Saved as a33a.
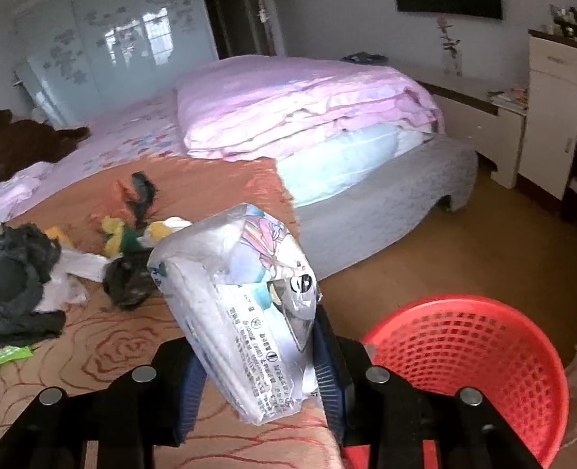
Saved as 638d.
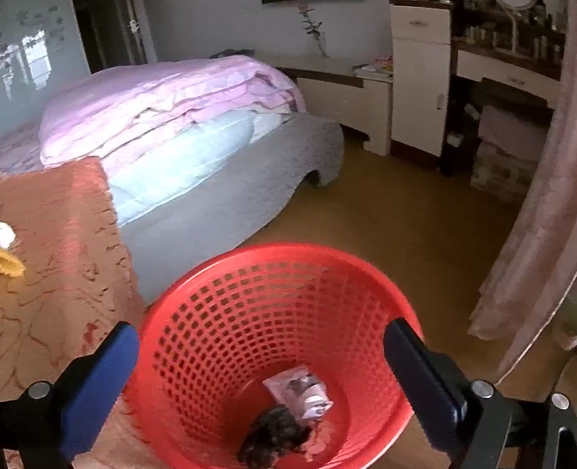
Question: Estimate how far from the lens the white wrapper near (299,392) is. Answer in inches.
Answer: 12 inches.

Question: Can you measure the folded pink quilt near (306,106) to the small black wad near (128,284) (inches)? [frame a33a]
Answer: 31 inches.

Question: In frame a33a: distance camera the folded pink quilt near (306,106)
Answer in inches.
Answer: 34 inches.

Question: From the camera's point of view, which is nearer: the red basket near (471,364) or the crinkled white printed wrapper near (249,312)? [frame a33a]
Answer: The crinkled white printed wrapper.

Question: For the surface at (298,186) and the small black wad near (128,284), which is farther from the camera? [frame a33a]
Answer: The surface at (298,186).

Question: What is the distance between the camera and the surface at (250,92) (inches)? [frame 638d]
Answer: 40 inches.

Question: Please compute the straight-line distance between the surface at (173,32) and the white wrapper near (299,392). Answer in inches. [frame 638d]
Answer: 157 inches.

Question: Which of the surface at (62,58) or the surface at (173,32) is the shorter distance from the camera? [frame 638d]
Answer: The surface at (62,58).

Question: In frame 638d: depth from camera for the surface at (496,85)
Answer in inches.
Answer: 38 inches.

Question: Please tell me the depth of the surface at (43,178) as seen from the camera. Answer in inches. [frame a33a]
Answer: 45 inches.

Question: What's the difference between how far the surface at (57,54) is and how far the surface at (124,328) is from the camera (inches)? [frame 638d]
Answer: 92 inches.

